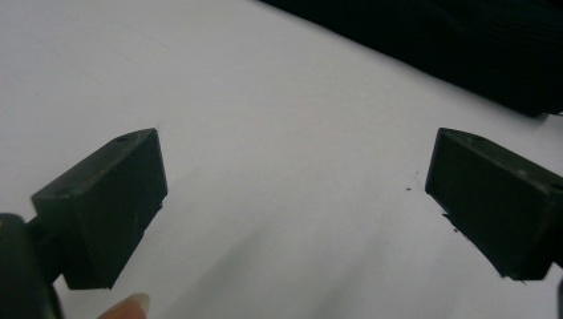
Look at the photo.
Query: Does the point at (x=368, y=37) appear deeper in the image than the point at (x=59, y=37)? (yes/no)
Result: Yes
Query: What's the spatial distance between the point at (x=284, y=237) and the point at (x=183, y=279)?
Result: Approx. 0.044 m
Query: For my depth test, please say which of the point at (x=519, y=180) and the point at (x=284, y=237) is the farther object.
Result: The point at (x=284, y=237)
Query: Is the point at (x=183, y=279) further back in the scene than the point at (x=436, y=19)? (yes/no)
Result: No
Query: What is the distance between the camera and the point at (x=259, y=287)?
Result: Approx. 0.112 m
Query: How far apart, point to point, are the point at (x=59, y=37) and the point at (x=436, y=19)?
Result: Approx. 0.296 m
